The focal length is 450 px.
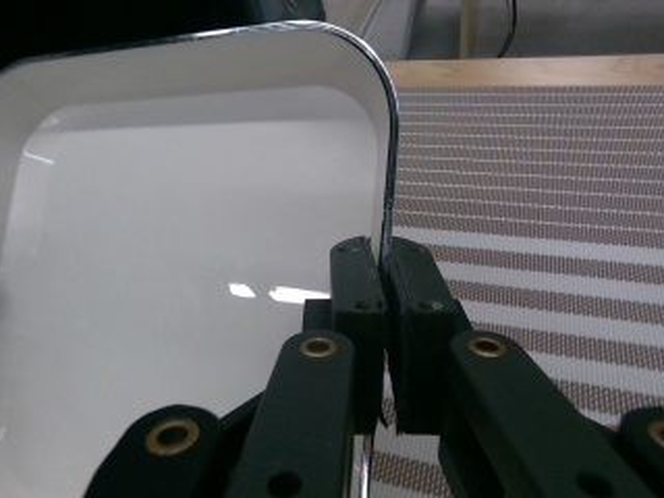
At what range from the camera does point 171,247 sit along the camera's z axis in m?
0.168

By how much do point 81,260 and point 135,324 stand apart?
35 mm

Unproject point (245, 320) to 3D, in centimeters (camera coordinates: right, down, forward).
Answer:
(-2.8, 2.3, 14.5)

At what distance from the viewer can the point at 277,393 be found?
60 mm

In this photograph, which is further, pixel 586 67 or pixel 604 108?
pixel 586 67

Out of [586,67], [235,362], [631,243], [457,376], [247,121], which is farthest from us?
[586,67]

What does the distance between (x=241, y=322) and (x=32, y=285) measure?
3.62 inches

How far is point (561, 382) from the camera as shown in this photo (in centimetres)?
18.8

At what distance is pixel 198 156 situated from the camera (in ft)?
0.571

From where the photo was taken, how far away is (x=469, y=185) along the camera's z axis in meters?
0.274

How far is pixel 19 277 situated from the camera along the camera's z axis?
176 millimetres

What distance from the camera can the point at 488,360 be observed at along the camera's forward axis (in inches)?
2.60

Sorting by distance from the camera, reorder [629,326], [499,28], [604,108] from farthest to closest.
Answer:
[499,28] > [604,108] > [629,326]

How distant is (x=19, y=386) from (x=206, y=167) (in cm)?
10.6

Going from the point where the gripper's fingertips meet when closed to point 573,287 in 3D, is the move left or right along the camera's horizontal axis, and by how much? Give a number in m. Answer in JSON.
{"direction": "right", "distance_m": 0.107}

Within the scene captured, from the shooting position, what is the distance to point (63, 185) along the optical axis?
0.591 ft

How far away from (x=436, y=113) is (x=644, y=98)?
0.136 m

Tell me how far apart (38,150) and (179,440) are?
17.8 centimetres

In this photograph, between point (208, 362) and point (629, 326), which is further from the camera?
point (629, 326)

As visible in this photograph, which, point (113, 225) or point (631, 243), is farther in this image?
point (631, 243)

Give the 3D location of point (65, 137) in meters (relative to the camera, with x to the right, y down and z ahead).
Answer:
(-0.109, -0.046, 0.186)

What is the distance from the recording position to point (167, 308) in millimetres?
162

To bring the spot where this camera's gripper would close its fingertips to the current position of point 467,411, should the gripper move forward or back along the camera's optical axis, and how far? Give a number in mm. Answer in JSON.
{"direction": "back", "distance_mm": 50}

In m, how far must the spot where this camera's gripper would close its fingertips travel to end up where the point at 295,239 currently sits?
0.045

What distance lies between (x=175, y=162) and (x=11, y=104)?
0.070m

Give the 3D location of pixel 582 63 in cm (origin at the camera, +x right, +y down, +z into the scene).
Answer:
(19.0, -14.1, 33.7)

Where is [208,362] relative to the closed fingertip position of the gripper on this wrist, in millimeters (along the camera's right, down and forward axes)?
(-50, 30, 33)
